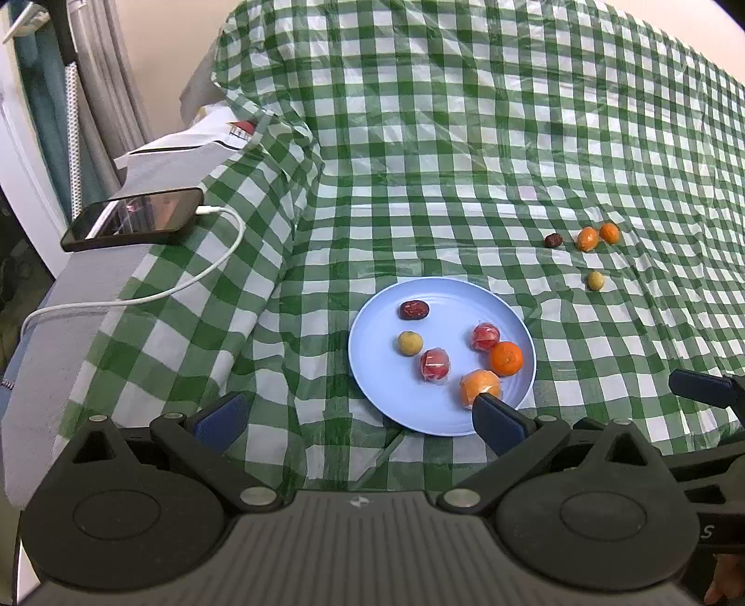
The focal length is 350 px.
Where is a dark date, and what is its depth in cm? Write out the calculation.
Position in the image: (413, 310)
Endpoints: (398, 309), (429, 309)
Apparent span = 429 - 398 = 31 px
Real span ~ 3.5 cm
Distance from the camera = focal length * real span / apparent span = 350 * 3.5 / 31 = 39.5 cm
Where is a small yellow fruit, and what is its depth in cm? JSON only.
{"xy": [410, 343], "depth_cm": 34.9}
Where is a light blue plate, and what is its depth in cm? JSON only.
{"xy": [373, 345], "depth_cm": 36.4}
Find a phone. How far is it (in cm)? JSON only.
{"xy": [133, 218], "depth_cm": 27.4}
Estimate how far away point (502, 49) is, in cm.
46.1
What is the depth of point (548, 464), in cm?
7.3
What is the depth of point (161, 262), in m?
0.261
